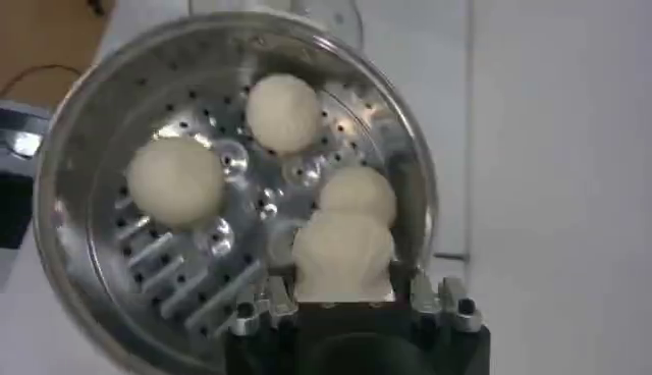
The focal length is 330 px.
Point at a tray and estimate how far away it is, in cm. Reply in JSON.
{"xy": [239, 194], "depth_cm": 31.2}
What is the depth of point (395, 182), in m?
0.326
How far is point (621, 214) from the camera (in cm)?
32.2
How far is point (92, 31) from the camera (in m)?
1.215
